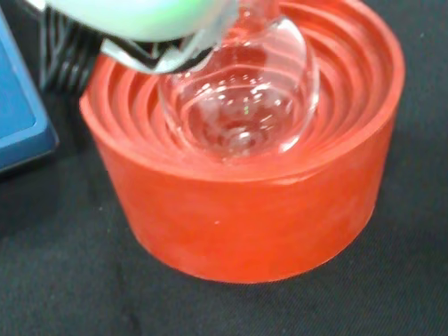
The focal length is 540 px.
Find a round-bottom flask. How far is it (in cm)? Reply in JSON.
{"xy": [248, 104], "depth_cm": 15.8}
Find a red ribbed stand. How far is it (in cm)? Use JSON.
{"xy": [266, 218], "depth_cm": 14.5}
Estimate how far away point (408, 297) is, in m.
0.166
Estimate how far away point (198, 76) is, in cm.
15.8
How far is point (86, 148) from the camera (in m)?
0.213
